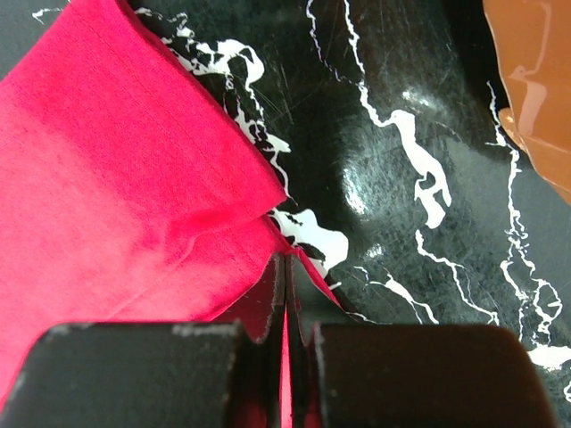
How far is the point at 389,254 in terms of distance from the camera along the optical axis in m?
0.154

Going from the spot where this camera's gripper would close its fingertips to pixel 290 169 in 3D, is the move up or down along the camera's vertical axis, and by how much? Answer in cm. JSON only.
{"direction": "up", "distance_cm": 3.8}

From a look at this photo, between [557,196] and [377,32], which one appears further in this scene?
[557,196]

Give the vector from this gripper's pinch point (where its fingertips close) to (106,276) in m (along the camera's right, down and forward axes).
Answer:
(-0.077, 0.006, 0.001)

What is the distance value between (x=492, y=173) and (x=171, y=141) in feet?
0.408

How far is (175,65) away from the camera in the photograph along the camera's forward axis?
0.119 m

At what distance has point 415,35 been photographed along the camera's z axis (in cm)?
11.7

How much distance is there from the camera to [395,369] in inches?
1.23

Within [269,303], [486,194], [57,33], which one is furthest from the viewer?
[486,194]

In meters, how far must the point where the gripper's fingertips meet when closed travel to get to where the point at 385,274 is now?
0.047

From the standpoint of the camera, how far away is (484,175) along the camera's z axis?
5.41 inches

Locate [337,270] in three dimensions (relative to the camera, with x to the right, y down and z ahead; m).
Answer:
(0.022, 0.024, 0.157)

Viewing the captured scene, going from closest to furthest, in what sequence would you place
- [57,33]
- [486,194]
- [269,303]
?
1. [269,303]
2. [57,33]
3. [486,194]

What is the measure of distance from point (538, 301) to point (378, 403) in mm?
174

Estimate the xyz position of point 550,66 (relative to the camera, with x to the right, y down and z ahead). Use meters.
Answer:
(0.063, -0.037, 0.084)

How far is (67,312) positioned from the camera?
0.158 m

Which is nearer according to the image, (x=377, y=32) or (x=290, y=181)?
(x=377, y=32)

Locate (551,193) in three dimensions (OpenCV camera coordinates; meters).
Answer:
(0.107, -0.010, 0.140)

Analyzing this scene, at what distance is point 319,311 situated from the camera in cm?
8.7

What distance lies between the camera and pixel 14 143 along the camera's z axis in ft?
0.418

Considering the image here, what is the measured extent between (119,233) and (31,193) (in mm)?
36

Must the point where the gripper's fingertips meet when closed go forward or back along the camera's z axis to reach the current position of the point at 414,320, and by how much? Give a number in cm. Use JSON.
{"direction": "forward", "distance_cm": 2.0}

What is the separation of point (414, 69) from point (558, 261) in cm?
11.0

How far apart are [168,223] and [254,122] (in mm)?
53

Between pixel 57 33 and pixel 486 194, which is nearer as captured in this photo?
pixel 57 33

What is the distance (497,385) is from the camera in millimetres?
30

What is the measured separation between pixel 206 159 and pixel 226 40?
0.041 m
